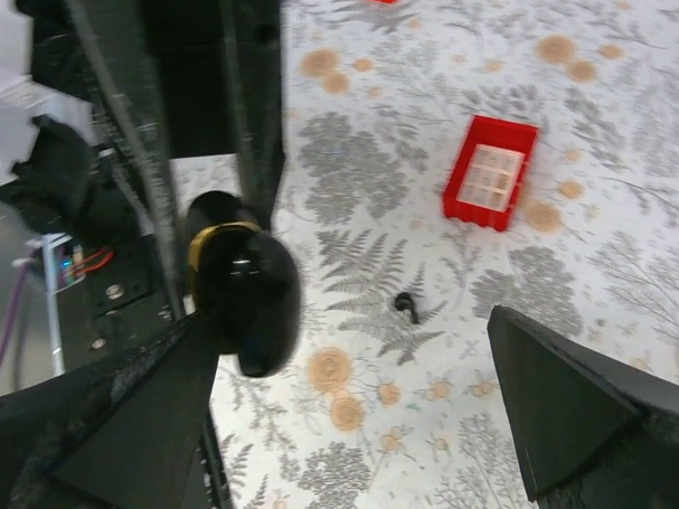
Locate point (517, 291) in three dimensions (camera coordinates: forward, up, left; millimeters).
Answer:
(418, -32, -156)

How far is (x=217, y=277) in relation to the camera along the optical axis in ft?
0.45

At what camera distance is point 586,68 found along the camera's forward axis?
0.49 meters

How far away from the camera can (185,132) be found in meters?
0.21

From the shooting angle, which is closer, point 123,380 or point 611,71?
point 123,380

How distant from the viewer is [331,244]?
1.570ft

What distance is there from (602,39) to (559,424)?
53.8 cm

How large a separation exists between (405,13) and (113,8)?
0.51 metres

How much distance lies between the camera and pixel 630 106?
18.26 inches

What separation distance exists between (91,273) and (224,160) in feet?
0.61

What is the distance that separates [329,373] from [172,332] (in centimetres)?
32.0

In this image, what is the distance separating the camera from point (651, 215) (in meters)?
0.42

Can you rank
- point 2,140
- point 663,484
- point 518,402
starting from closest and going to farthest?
point 663,484, point 518,402, point 2,140

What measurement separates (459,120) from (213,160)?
0.28 m

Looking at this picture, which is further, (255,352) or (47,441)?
(255,352)

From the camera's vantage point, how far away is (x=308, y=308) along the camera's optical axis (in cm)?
45.8

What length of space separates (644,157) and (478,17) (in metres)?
0.25

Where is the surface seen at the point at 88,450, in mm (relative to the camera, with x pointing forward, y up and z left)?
(78, -32, 40)

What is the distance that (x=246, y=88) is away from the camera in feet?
0.54

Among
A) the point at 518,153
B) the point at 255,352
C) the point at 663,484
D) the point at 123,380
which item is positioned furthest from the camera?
the point at 518,153

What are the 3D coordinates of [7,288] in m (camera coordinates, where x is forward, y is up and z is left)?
(0.548, -0.038, 0.371)

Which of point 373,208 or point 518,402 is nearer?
point 518,402

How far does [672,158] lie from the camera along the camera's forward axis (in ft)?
1.42
